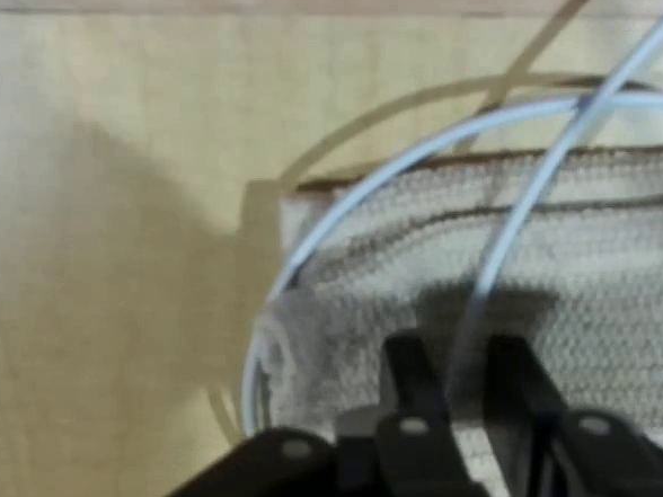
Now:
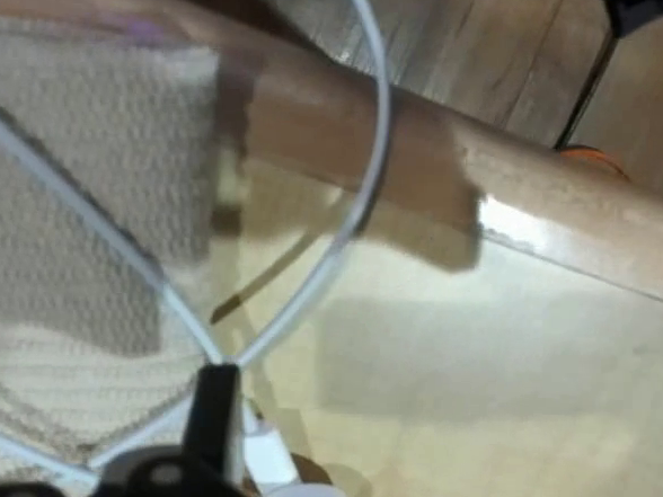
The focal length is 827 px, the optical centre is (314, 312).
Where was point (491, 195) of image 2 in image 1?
out of view
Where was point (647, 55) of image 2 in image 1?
out of view
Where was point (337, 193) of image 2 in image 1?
out of view
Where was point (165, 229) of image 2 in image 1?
out of view
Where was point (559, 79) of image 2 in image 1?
out of view
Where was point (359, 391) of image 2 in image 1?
out of view
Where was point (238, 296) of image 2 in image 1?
out of view
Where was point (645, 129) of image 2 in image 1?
out of view
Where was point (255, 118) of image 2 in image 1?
out of view
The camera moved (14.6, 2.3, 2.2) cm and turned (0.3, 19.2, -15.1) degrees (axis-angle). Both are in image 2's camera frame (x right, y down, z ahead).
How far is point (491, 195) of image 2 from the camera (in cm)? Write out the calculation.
In image 1: out of view, so can't triangulate
Depth ≈ 20.5 cm
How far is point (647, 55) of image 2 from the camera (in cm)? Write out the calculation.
In image 1: out of view, so can't triangulate
Depth ≈ 106.6 cm
